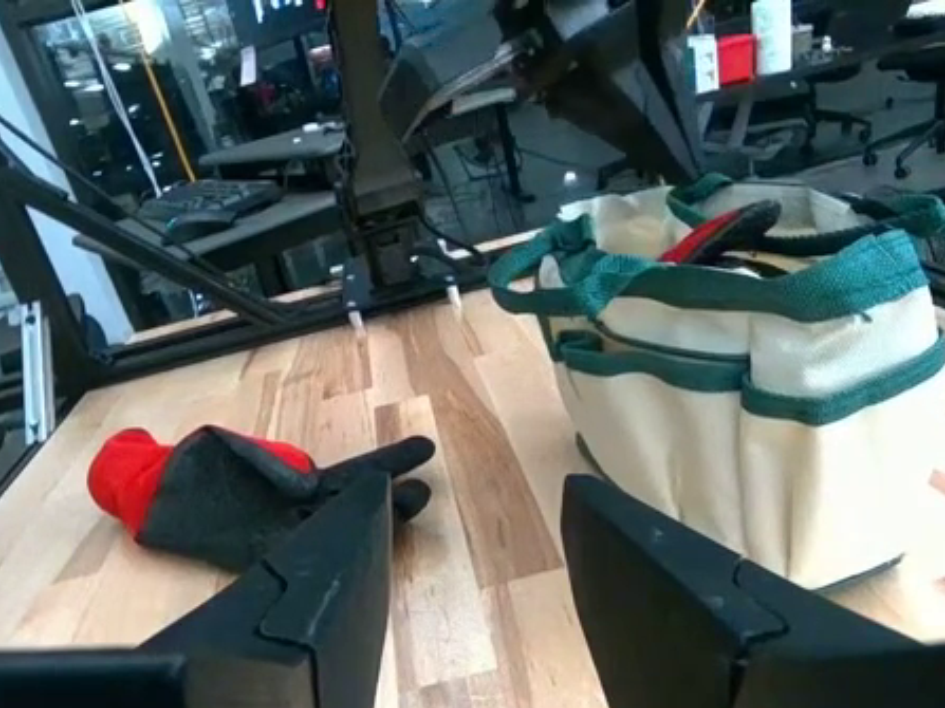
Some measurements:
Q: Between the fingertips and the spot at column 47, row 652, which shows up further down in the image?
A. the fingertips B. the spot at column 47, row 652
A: B
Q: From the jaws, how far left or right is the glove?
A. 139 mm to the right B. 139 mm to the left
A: B
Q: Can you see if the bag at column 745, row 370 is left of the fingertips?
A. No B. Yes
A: A
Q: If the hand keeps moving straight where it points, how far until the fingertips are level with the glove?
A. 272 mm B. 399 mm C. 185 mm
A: A
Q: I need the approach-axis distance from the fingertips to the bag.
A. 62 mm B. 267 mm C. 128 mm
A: C
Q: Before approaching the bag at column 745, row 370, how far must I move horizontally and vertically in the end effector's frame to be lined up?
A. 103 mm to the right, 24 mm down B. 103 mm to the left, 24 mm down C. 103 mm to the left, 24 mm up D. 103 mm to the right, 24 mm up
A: A
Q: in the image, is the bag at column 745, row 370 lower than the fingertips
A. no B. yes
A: A
